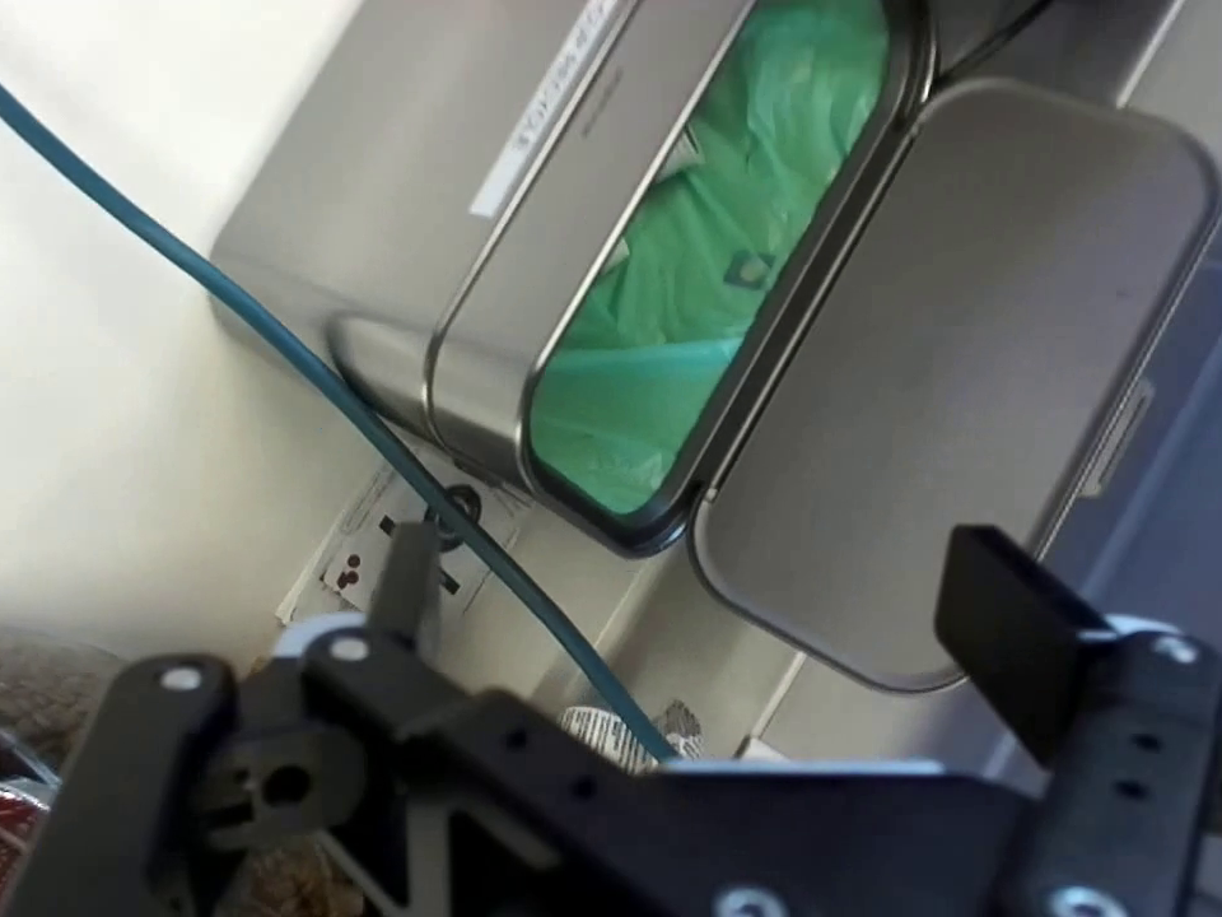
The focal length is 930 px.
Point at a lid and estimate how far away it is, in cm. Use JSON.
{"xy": [932, 422], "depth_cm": 34.9}
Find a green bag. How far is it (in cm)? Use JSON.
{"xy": [643, 354], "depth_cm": 38.4}
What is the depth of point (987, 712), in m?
0.44
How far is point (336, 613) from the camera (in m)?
0.50
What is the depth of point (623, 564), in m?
0.54
